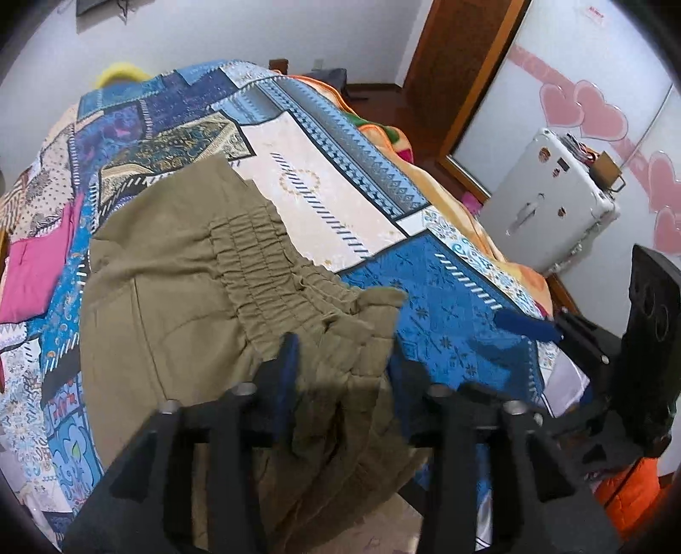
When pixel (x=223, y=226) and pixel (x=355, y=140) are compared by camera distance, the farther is pixel (x=355, y=140).
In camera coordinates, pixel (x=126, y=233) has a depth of 17.0 cm.
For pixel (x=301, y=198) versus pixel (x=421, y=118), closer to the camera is pixel (x=301, y=198).
